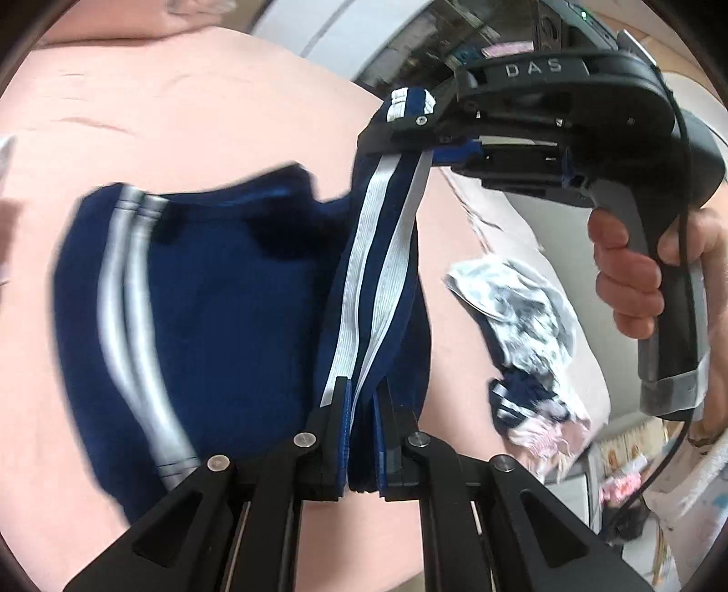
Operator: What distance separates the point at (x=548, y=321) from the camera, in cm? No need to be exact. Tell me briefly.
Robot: Approximately 44 centimetres.
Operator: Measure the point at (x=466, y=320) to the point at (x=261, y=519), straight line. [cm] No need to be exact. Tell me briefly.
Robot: About 43 centimetres.
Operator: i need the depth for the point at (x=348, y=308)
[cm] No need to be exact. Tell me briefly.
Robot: 13 centimetres from the camera.
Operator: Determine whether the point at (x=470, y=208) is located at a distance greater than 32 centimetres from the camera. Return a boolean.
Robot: true
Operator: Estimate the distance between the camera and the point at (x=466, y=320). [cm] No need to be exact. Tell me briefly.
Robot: Around 43 centimetres.
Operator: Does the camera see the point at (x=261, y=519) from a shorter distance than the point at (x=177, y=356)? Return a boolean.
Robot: true
